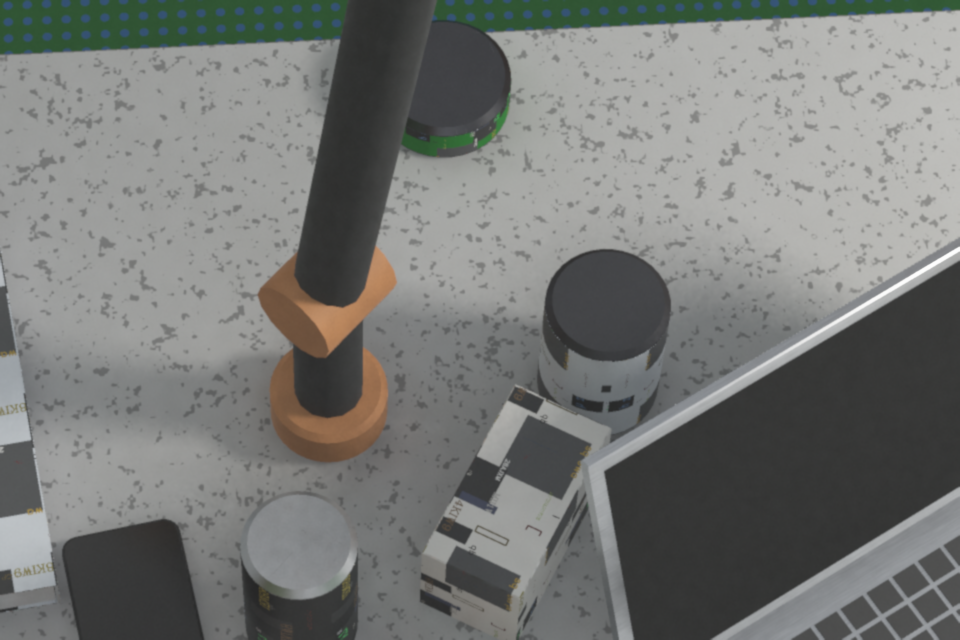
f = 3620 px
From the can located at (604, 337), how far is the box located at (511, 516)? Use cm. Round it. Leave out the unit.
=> 12
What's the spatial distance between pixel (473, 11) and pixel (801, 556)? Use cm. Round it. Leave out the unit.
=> 135
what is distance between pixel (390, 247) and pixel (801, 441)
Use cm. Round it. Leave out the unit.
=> 33
